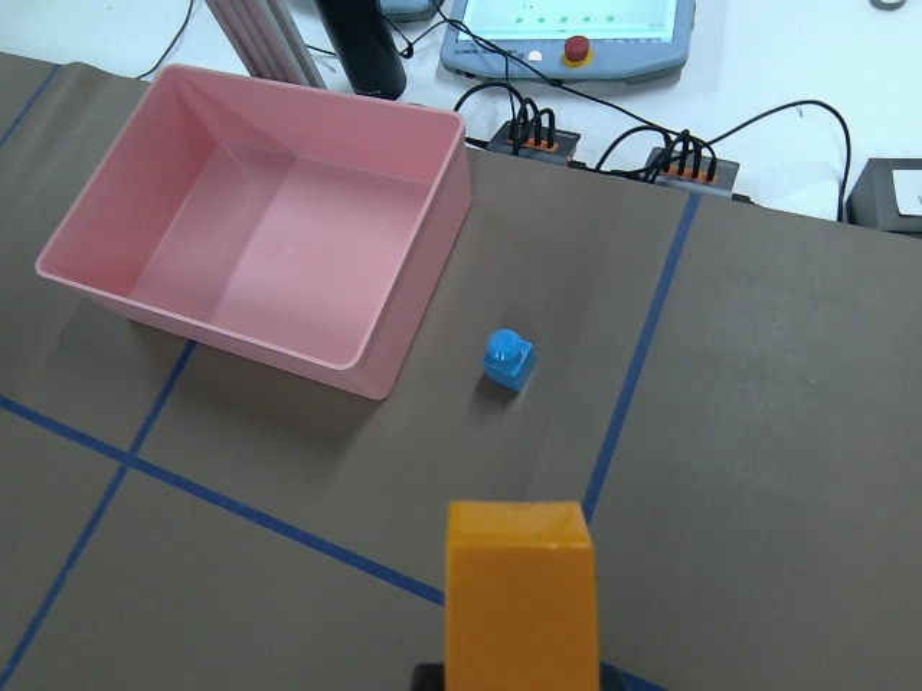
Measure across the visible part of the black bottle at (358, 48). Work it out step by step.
Actual size ≈ 6.7 cm
Endpoints: (339, 56), (391, 35)
Size in the image = √((391 − 339)² + (56 − 35)²) = 56 px
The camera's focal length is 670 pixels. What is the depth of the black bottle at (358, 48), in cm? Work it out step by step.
Distance = focal length × actual size / size in the image = 670 × 6.7 / 56 = 80.2 cm
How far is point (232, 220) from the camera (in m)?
0.684
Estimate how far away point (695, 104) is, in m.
0.768
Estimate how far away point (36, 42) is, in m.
1.057
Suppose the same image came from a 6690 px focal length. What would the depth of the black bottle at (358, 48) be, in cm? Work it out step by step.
Distance = focal length × actual size / size in the image = 6690 × 6.7 / 56 = 800.4 cm
